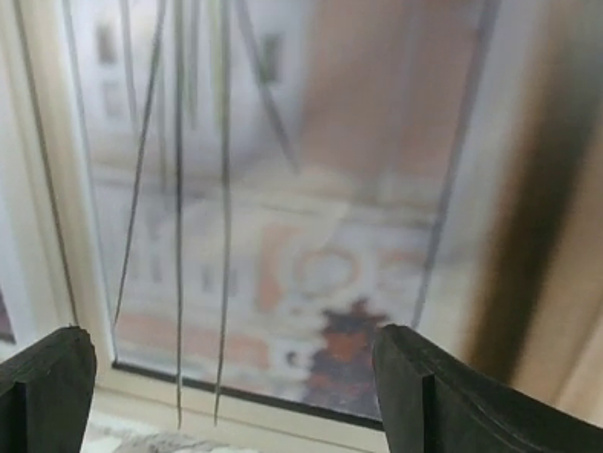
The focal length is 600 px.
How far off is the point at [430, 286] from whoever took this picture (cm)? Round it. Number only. 17
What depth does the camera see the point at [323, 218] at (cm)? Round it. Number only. 16
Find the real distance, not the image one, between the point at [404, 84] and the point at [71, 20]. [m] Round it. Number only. 0.08
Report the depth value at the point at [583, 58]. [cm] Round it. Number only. 13
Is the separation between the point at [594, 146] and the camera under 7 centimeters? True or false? False.
